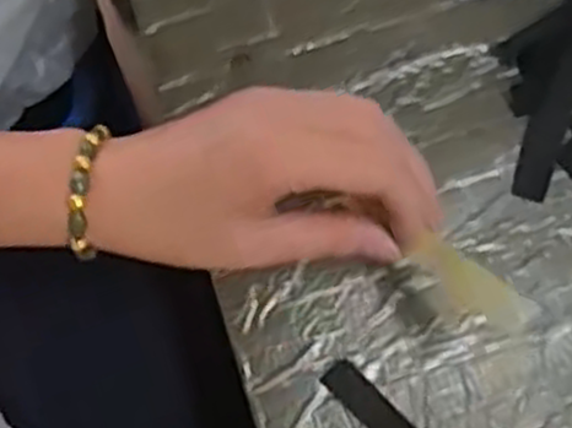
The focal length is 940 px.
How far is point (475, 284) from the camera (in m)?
0.36
